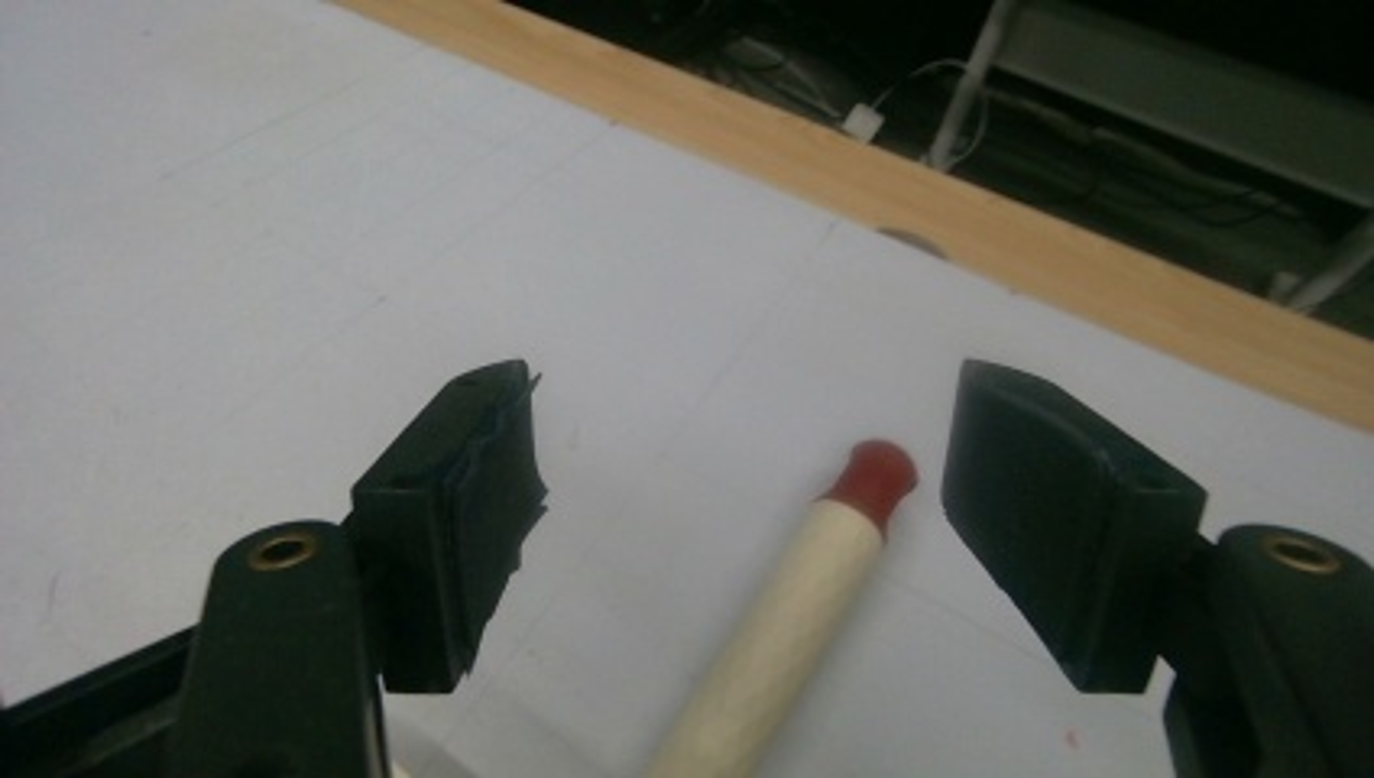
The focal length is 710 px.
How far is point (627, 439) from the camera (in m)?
0.229
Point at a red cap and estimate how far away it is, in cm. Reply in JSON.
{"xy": [879, 478], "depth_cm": 20.1}
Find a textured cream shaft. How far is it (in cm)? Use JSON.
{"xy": [730, 718], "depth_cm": 16.3}
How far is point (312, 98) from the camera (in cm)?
33.2
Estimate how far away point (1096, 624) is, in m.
0.075
